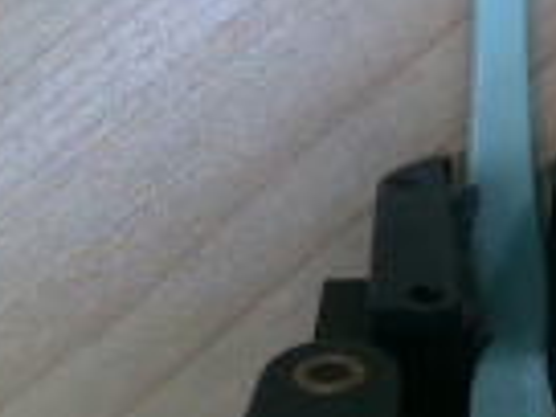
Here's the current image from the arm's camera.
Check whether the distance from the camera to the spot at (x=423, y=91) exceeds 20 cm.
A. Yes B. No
B
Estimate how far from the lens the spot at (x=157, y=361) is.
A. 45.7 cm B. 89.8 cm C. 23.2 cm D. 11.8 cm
D
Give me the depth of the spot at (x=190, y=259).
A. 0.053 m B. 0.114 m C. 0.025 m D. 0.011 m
B
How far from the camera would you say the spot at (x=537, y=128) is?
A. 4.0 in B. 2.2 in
A
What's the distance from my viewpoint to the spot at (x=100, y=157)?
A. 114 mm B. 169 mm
A
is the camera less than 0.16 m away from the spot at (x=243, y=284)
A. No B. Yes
B
